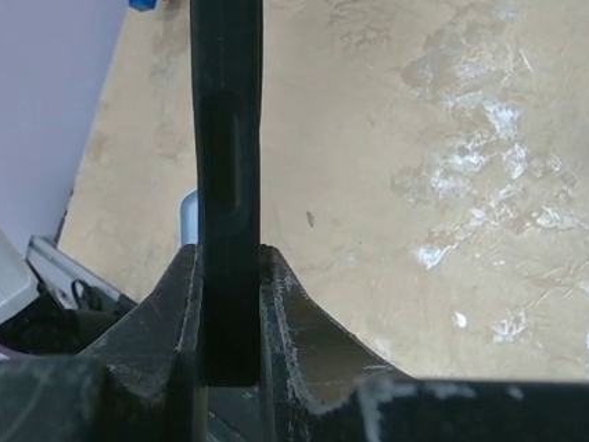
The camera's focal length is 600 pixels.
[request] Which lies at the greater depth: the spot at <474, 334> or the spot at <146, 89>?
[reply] the spot at <146, 89>
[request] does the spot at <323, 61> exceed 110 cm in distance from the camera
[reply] no
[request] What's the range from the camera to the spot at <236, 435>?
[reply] 49.8 cm
